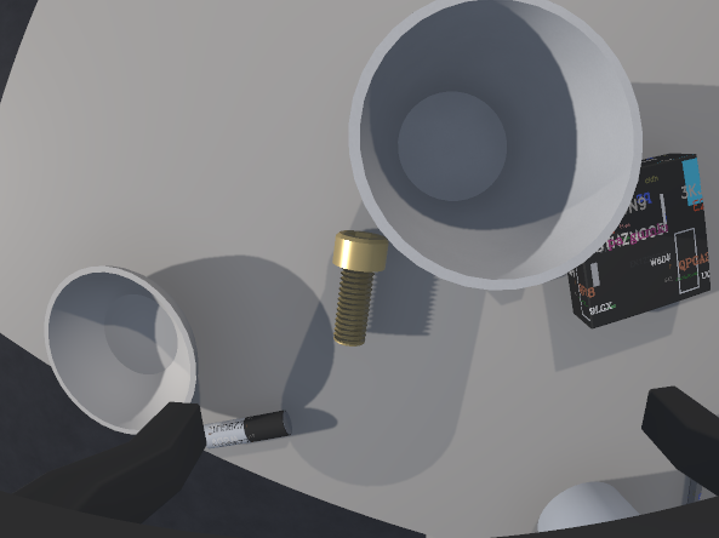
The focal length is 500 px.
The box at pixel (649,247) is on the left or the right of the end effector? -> right
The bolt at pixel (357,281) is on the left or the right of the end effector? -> left
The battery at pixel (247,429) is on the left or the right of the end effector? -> left
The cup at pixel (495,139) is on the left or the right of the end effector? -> right
